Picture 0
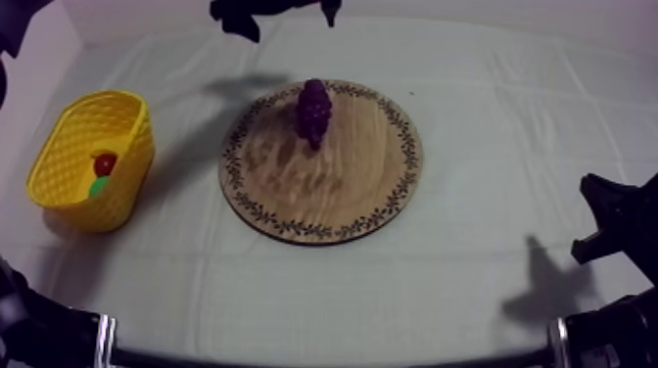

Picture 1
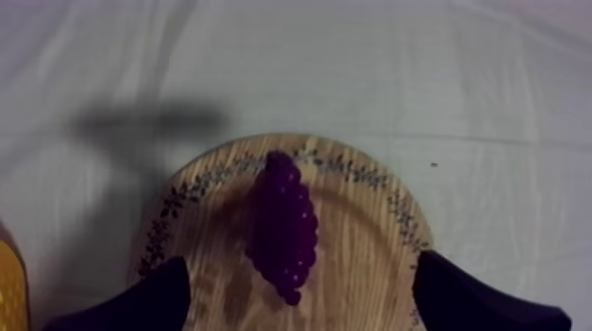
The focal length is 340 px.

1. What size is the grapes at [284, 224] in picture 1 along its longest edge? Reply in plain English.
Measured along its longest side, the grapes at [284, 224] in picture 1 is about 14.3 centimeters.
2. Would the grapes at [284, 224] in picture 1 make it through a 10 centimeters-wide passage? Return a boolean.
true
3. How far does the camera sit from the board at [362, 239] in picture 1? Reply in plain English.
From where the picture was taken, the board at [362, 239] in picture 1 is about 36.2 centimeters away.
